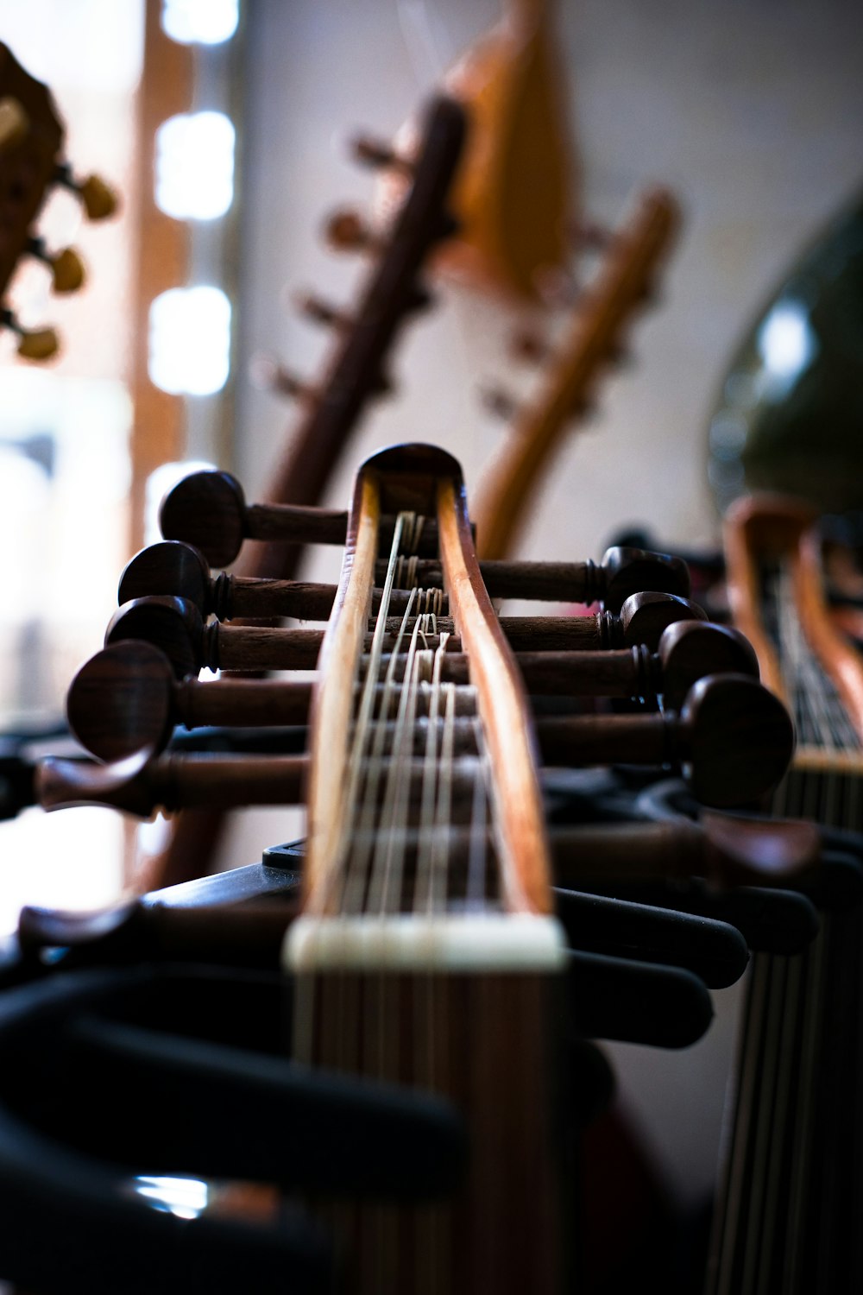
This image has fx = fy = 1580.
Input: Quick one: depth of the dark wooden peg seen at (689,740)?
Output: 27.9 centimetres.
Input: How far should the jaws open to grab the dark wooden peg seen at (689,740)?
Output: 2.0 centimetres.
